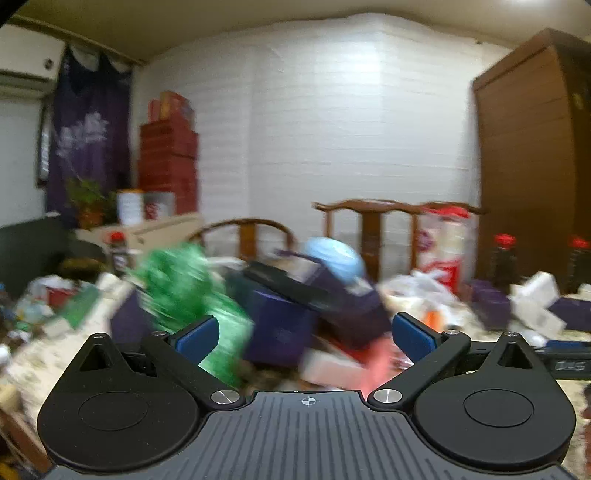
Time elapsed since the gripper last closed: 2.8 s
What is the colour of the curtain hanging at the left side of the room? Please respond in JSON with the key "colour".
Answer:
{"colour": "dark purple"}
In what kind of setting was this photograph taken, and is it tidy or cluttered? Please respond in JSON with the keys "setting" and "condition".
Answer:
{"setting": "indoor room", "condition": "cluttered"}
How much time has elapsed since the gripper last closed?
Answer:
The gripper last closed 2.8 seconds ago.
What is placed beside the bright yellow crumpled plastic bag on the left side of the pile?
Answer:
The crumpled plastic bag is green, not yellow.
Give me the depth of the brown cabinet located at [535, 166]. (in feet)
Answer:
3
